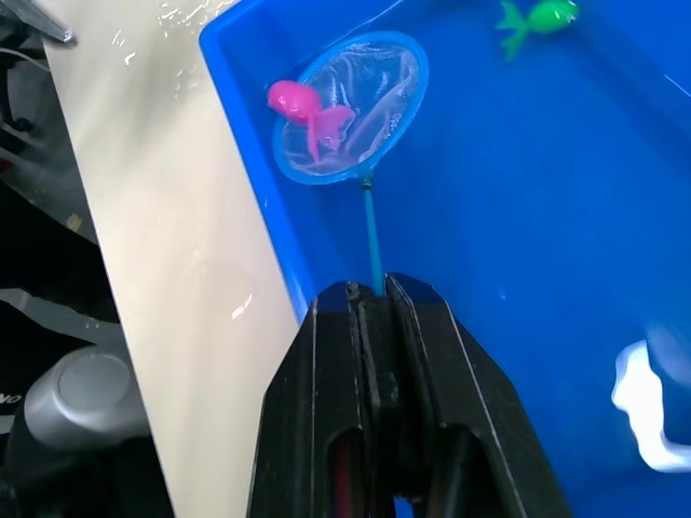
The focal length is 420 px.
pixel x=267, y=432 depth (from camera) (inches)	2
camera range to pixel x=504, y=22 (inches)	9
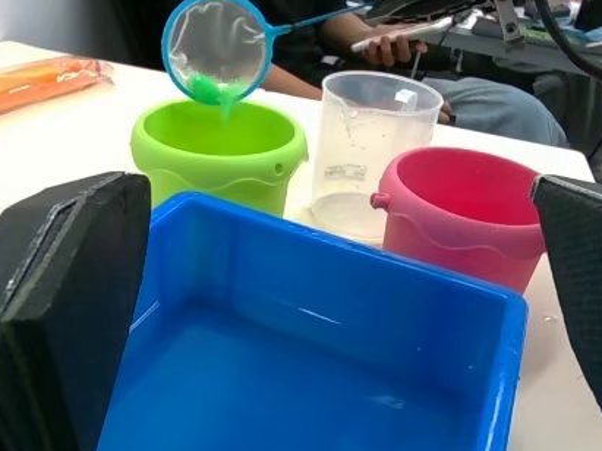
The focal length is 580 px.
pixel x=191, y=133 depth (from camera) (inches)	16
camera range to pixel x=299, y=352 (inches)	13
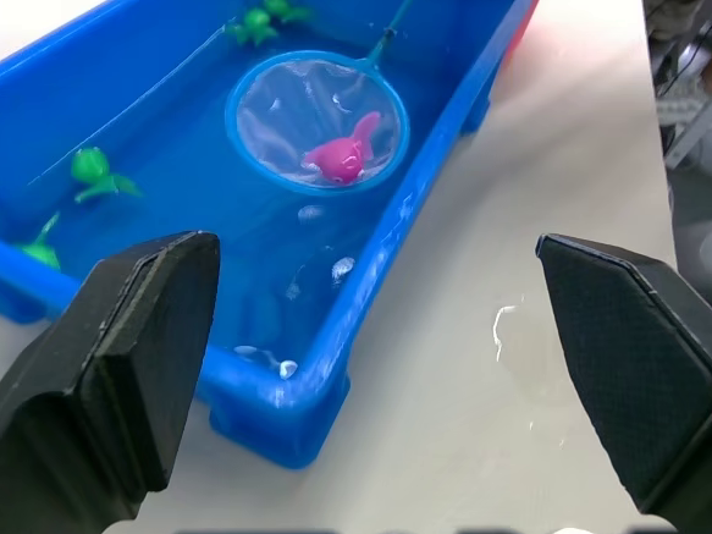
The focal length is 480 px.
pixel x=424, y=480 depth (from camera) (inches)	8
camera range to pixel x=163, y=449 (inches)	3
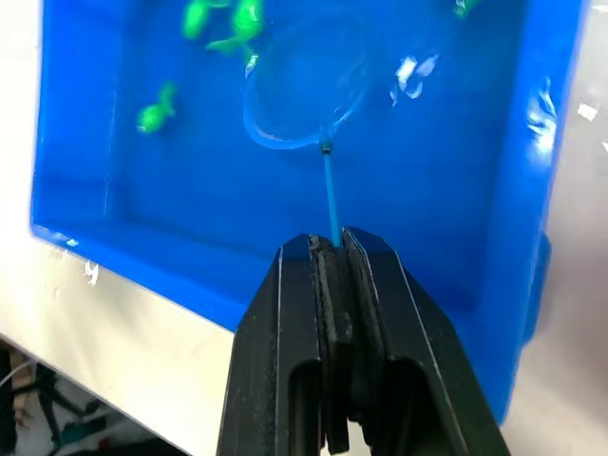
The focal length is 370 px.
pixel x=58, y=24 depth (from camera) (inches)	9
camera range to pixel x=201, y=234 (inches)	9
